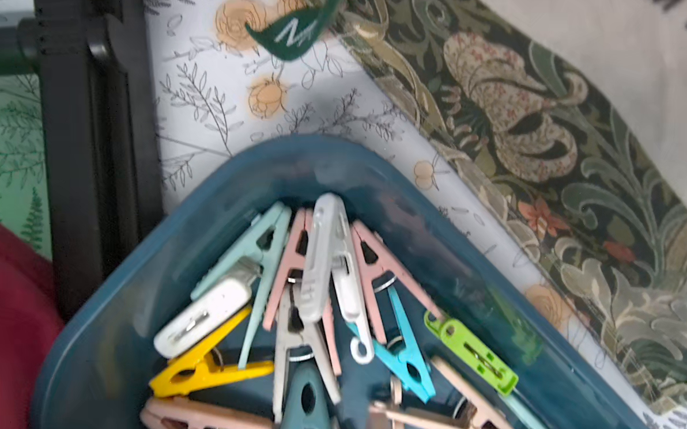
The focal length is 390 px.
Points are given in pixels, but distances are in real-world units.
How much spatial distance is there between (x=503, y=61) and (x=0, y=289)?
19.8cm

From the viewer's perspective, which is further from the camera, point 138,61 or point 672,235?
point 138,61

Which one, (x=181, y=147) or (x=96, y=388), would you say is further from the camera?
(x=181, y=147)

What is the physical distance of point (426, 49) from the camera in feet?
0.63

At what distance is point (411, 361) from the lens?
18.5 centimetres

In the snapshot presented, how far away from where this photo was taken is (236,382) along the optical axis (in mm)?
191

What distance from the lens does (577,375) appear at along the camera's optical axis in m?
0.14

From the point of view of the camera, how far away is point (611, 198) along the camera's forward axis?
157mm

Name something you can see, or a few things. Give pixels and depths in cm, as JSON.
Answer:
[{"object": "loose clothespins", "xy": [327, 272], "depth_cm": 17.6}, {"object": "peach pin", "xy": [376, 428], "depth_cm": 9.3}, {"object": "tray", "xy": [80, 357], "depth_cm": 14.0}]

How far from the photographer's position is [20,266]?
0.15m

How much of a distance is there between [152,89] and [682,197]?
0.787 feet

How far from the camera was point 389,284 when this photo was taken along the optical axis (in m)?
0.19

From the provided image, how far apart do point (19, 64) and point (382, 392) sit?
0.21 m

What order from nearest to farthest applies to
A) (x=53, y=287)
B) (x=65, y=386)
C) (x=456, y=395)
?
(x=65, y=386) → (x=53, y=287) → (x=456, y=395)

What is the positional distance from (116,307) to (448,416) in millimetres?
159

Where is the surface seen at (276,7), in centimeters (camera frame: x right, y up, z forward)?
(-3.5, 10.3, 22.3)

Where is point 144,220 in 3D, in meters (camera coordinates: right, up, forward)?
(-0.091, -0.004, 0.186)

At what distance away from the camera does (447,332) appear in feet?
0.59
